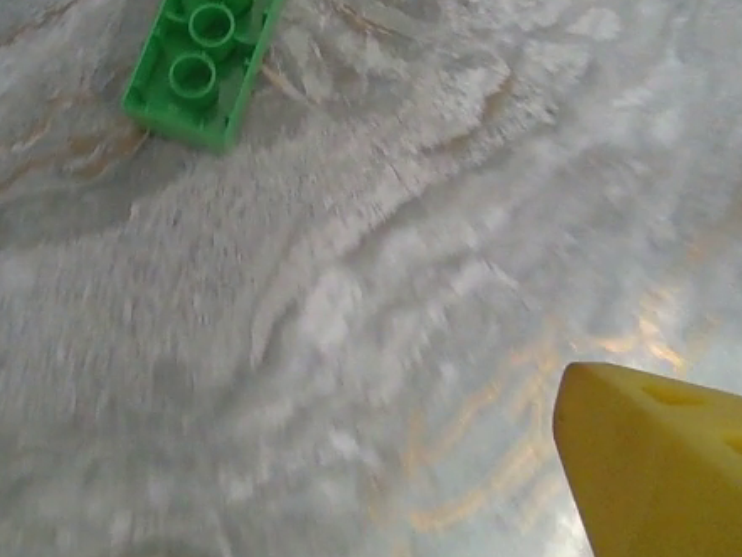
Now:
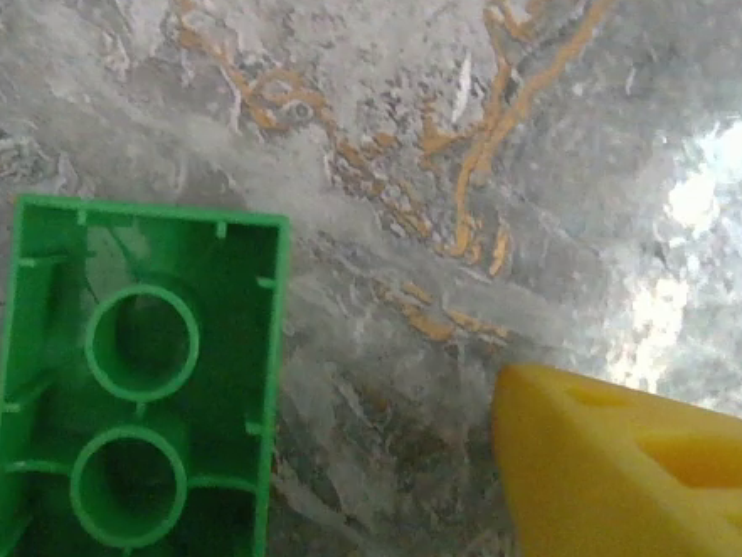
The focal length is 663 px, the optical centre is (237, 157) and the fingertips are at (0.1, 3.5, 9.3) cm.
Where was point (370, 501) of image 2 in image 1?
[320, 93]
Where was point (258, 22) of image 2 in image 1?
out of view
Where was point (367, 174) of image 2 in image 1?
out of view
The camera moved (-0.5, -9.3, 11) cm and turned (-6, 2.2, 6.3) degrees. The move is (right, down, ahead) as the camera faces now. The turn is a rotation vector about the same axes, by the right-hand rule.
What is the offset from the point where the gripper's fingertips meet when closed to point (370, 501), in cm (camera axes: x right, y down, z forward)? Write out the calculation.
In image 1: (320, 93)
Lens distortion: small
Corrected for the turn = (320, 93) rotated by (6, -2.2, -6.3) degrees = (284, 15)
Disparity in y = 15 - 501 = -486 px
Pixels from centre = 15 - 157 = -142 px
Depth = (focal length * move down - pixels from centre * move ahead) / disparity = (663 * (-9.3) - (-142) * 11) / (-486) = (-6165.9 - (-1562)) / (-486) = -4603.9 / (-486) = 9.5 cm
Right of the camera = (x - centre x) * depth / focal length = (370 - 237) * 9.5 / 663 = 1.9 cm
Down from the camera = (y - centre y) * depth / focal length = (501 - 157) * 9.5 / 663 = 4.9 cm
From the fingertips = (right, down, depth) - fingertips = (1.9, 4.9, 9.5) - (0.1, 3.5, 9.3) = (1.8, 1.4, 0.2) cm
Between the fingers? maybe
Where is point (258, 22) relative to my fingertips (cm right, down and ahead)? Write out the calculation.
In image 1: out of view, so can't triangulate
Estimated depth ≈ 10.2 cm
Right of the camera = (x - centre x) * depth / focal length = (258 - 237) * 10.2 / 663 = 0.3 cm
Down from the camera = (y - centre y) * depth / focal length = (22 - 157) * 10.2 / 663 = -2.1 cm
From the fingertips = (right, down, depth) - fingertips = (0.3, -2.1, 10.2) - (0.1, 3.5, 9.3) = (0.2, -5.6, 0.9) cm
Between the fingers? no
